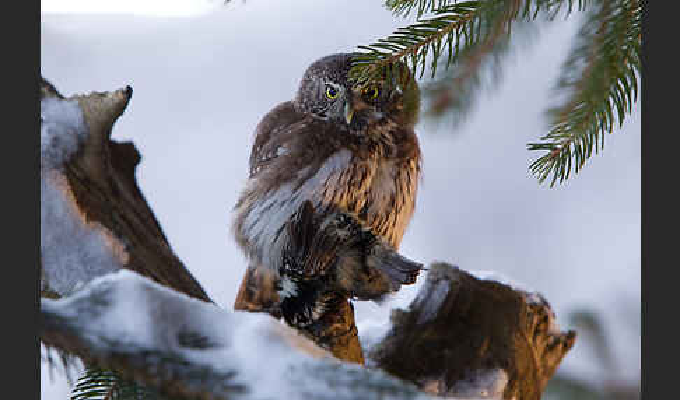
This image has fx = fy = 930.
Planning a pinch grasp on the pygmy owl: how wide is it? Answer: 9.3 cm
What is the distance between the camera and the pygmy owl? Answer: 51.8 cm
